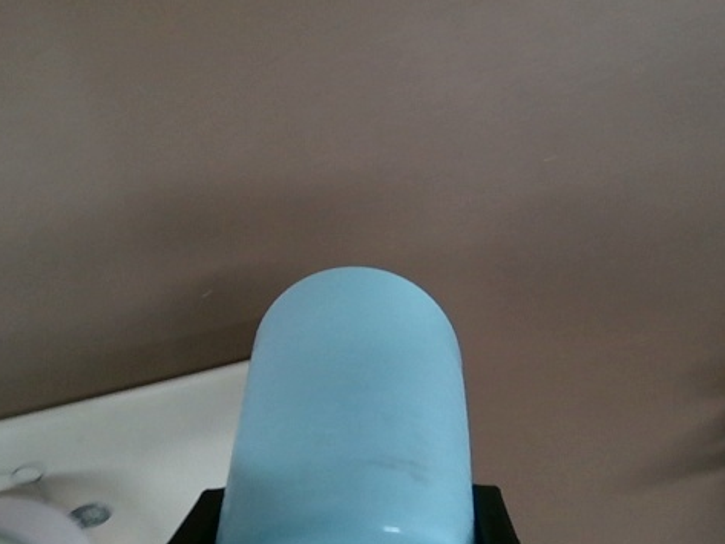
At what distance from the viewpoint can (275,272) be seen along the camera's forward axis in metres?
0.34

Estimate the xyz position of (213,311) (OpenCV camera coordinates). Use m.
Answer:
(-0.085, 0.023, 0.345)

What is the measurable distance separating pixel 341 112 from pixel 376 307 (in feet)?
0.60

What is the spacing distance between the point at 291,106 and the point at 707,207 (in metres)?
0.24

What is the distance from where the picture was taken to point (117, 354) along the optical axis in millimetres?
350

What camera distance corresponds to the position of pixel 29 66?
31.3 centimetres

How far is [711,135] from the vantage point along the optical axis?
32.8 centimetres

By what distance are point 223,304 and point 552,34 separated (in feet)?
0.77

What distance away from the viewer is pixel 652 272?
0.35m

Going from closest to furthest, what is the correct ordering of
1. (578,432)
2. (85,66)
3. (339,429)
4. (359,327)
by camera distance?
(339,429) → (359,327) → (85,66) → (578,432)

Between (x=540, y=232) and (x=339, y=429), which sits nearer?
(x=339, y=429)

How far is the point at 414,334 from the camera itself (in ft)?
0.53

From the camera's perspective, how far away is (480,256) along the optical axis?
34.2cm

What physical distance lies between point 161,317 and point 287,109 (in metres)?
0.14

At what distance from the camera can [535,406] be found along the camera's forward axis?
0.36 m

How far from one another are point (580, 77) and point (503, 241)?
0.10 m

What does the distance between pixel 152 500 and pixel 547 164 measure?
0.31m

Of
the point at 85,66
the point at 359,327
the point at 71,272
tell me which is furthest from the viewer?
the point at 71,272

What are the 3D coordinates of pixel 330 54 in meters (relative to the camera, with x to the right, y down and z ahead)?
(-0.016, -0.114, 0.314)

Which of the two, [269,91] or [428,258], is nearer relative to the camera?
[269,91]

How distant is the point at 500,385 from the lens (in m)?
0.36

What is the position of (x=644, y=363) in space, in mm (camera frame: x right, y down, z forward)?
(176, 57, 359)

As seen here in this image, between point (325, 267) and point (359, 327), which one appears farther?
point (325, 267)
